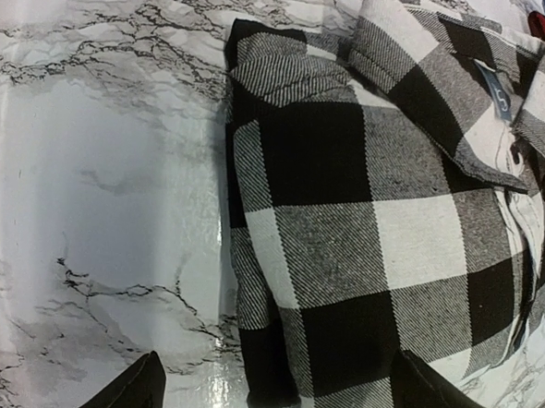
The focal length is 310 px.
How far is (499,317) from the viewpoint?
0.379ft

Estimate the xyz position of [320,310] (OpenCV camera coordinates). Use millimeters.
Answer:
(16, 35, 98)

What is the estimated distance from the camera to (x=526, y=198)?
13.1cm

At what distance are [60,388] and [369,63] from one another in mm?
202

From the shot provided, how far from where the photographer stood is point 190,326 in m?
0.127

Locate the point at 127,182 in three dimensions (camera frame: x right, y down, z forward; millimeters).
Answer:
(-59, -9, 118)

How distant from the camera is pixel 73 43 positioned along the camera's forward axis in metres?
0.107

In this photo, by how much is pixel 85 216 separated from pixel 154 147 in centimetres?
4.1

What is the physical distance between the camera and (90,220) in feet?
0.373

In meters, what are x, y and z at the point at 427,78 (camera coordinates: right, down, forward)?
(0.064, -0.052, 0.111)

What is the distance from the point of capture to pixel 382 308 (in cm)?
10.1

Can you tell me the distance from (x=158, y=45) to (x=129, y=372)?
4.99 inches

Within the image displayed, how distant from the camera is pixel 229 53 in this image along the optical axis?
0.129m

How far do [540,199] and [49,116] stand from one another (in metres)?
0.257

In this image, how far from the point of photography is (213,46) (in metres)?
0.127

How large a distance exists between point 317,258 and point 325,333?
2.6 centimetres

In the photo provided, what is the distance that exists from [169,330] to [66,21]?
0.149m

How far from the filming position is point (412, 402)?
7.3 cm
